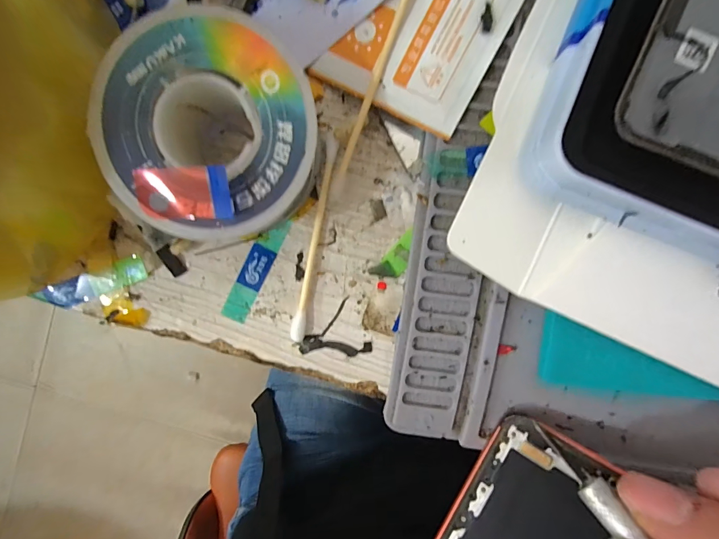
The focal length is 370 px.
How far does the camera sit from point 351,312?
0.127 meters

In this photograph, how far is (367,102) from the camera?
11.4cm

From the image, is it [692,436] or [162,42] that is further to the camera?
[692,436]

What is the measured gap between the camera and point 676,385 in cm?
12.2

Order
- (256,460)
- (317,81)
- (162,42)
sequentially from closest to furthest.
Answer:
(162,42)
(317,81)
(256,460)

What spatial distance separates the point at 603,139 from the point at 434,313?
65mm

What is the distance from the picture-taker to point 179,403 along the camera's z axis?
0.897 m

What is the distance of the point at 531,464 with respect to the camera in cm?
12.1

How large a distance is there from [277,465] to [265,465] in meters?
0.017

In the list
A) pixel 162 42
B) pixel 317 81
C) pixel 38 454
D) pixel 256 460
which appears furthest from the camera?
pixel 38 454

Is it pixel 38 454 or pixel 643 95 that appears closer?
pixel 643 95

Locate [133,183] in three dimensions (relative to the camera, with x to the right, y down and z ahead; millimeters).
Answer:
(-56, -21, 89)

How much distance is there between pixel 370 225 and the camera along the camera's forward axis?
0.125 m

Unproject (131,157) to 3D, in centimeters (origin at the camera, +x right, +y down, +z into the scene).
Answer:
(-5.6, -2.7, 8.8)

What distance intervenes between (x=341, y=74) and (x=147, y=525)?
115.2 cm

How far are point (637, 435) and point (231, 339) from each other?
139mm

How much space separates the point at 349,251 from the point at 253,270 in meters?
0.033

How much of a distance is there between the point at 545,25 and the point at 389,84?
0.043 m

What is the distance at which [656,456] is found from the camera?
0.429 feet

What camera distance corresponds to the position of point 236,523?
36.3cm

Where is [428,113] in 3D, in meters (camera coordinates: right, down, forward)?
(0.020, -0.047, 0.114)

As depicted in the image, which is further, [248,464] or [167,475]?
[167,475]

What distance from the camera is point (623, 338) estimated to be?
0.116 m
